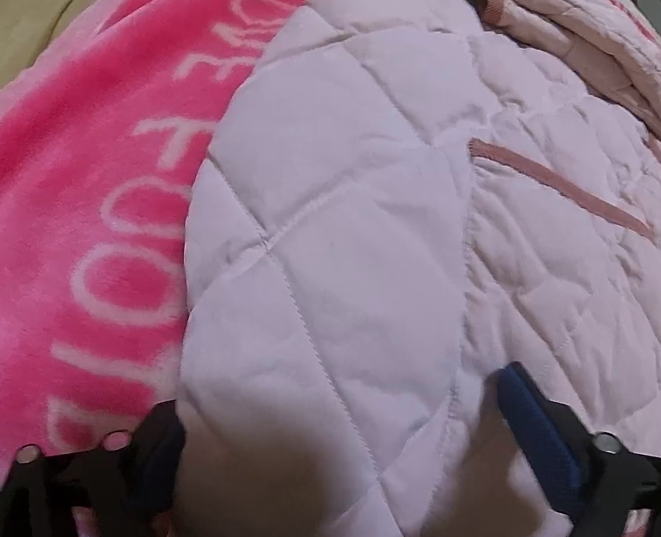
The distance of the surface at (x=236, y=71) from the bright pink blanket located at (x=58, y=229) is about 11.0 cm.
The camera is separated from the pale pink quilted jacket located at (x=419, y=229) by 10.4 cm.
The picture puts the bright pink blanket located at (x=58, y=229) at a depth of 11.4 cm.
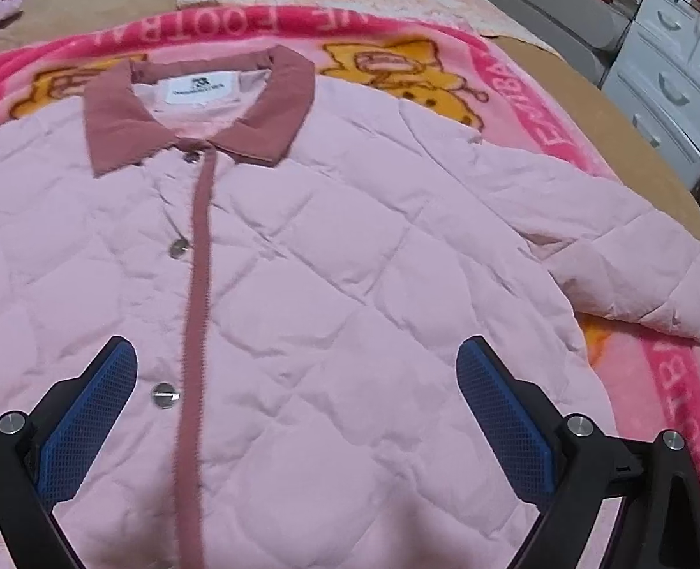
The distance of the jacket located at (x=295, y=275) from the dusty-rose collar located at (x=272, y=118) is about 15.6 cm.
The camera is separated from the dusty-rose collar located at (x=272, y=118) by 31.0 cm.
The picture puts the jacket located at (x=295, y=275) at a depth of 24.1 cm.
